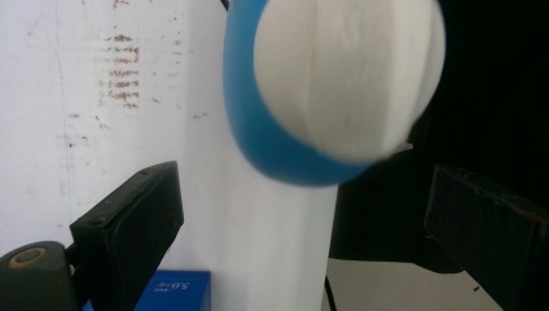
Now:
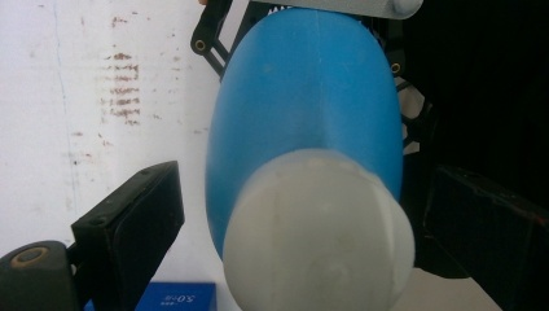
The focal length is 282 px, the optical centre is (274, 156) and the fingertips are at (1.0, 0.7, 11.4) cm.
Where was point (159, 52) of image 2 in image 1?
[161, 35]
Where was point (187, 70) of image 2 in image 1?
[188, 54]
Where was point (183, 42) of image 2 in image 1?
[185, 25]
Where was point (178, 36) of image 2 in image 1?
[180, 20]
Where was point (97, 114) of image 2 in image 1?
[95, 96]
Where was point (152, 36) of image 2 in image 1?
[153, 19]
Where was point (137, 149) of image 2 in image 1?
[135, 133]
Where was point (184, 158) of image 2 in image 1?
[183, 143]
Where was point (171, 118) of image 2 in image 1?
[170, 102]
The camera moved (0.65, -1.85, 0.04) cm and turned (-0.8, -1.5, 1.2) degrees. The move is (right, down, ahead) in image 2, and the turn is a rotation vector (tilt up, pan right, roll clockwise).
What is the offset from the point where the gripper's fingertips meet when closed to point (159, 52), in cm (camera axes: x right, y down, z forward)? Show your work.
Match in image 1: (161, 35)
Lens distortion: small
Corrected for the turn = (161, 35) rotated by (0.8, 1.5, -1.2) degrees = (166, 34)
Disparity in y = 34 − 52 = -18 px
Pixels from centre = 34 − 156 = -122 px
Depth = (focal length × move down − pixels from centre × move ahead) / disparity = (282 × (-1.85) − (-122) × 0.04) / (-18) = (-521.7 − (-4.88)) / (-18) = -516.82 / (-18) = 28.7 cm
Right of the camera = (x − centre x) × depth / focal length = (159 − 274) × 28.7 / 282 = -11.7 cm
Down from the camera = (y − centre y) × depth / focal length = (52 − 156) × 28.7 / 282 = -10.6 cm
From the fingertips = (right, down, depth) − fingertips = (-11.7, -10.6, 28.7) − (1.0, 0.7, 11.4) = (-12.7, -11.3, 17.3) cm
Between the fingers? no
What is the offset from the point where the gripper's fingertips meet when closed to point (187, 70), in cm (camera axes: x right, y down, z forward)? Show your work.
Match in image 1: (188, 54)
Lens distortion: small
Corrected for the turn = (188, 54) rotated by (0.8, 1.5, -1.2) degrees = (193, 52)
Disparity in y = 52 − 70 = -18 px
Pixels from centre = 52 − 156 = -104 px
Depth = (focal length × move down − pixels from centre × move ahead) / disparity = (282 × (-1.85) − (-104) × 0.04) / (-18) = (-521.7 − (-4.16)) / (-18) = -517.54 / (-18) = 28.8 cm
Right of the camera = (x − centre x) × depth / focal length = (187 − 274) × 28.8 / 282 = -8.9 cm
Down from the camera = (y − centre y) × depth / focal length = (70 − 156) × 28.8 / 282 = -8.8 cm
From the fingertips = (right, down, depth) − fingertips = (-8.9, -8.8, 28.8) − (1.0, 0.7, 11.4) = (-9.9, -9.5, 17.4) cm
Between the fingers? no
